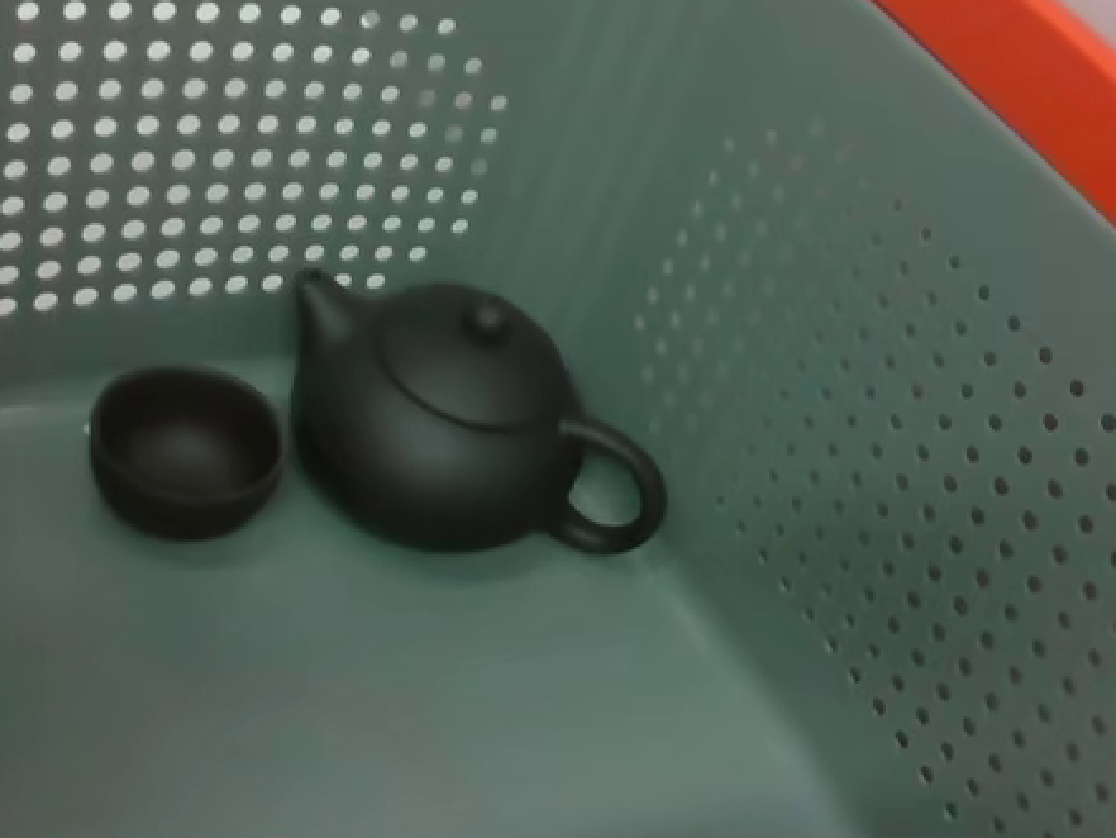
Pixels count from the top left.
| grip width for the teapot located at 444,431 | 0.09 meters |
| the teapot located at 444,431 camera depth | 0.39 meters |
